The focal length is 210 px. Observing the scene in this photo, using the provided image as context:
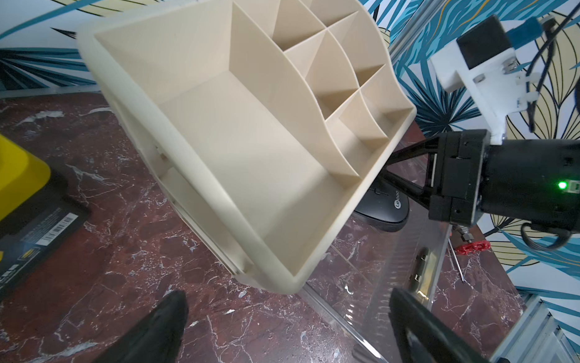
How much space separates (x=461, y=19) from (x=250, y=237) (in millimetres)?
740

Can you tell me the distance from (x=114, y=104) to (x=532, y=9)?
0.727m

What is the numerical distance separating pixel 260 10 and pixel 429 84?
65.5 centimetres

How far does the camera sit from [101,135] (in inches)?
13.52

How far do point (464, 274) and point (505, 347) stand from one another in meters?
0.144

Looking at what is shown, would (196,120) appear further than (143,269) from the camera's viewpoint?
No

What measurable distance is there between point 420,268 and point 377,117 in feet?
0.485

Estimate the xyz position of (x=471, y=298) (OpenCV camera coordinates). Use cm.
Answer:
(40.6, 24.5, 47.3)

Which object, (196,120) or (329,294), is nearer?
(196,120)

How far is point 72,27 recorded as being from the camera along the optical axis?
30.6 centimetres

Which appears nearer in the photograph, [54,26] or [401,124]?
[401,124]

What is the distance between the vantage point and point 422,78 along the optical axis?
0.638m

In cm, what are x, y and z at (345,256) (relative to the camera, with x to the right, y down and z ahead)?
(10.8, 13.7, 40.9)

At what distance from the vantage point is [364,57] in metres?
0.205

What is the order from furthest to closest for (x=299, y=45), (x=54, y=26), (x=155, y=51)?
(x=54, y=26) → (x=299, y=45) → (x=155, y=51)

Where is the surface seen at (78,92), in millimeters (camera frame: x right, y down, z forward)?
(-367, -145, 356)

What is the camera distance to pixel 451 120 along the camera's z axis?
23.63 inches

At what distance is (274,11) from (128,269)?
352 millimetres

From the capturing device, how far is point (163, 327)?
0.078 metres

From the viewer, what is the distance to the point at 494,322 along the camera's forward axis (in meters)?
0.470

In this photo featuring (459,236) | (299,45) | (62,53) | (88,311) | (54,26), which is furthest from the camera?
(459,236)

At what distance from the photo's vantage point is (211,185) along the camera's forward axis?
0.096 m

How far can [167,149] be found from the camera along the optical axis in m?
0.092
